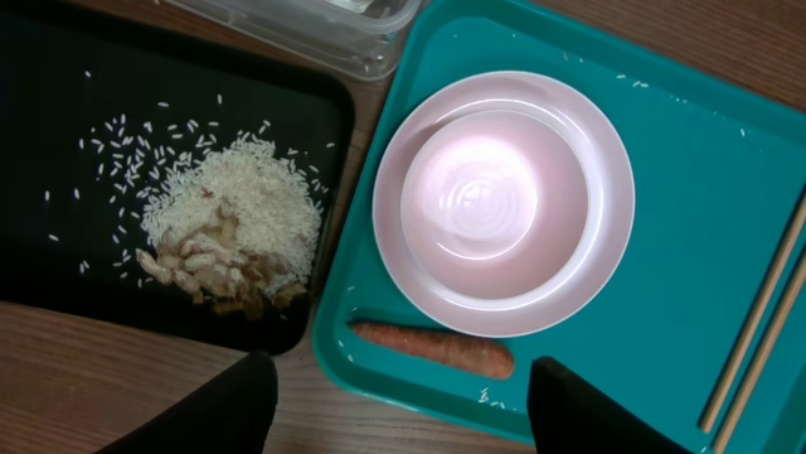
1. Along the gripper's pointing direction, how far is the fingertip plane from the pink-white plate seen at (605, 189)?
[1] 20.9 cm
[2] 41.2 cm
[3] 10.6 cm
1
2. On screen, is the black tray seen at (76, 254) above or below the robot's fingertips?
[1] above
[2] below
1
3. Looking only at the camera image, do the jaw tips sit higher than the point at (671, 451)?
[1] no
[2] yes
2
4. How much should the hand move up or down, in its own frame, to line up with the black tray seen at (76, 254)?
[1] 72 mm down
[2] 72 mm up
1
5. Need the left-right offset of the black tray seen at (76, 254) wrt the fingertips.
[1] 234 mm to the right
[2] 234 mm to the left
2
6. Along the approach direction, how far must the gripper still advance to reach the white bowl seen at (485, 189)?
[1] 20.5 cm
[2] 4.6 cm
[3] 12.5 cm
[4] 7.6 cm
1
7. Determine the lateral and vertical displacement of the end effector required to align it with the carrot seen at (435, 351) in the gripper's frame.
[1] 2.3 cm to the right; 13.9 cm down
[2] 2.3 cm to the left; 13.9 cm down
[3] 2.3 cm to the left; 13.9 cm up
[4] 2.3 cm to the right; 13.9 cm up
1
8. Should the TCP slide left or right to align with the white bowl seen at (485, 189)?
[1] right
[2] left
1
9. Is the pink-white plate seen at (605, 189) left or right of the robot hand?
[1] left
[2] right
2
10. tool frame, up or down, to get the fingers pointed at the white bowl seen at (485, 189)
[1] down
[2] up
1
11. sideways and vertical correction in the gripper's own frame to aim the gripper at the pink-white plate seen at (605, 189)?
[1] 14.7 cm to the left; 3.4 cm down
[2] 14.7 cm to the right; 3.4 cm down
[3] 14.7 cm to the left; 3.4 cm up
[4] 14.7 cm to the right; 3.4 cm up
2
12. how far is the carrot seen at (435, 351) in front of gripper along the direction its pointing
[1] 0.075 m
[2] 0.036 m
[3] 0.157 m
3
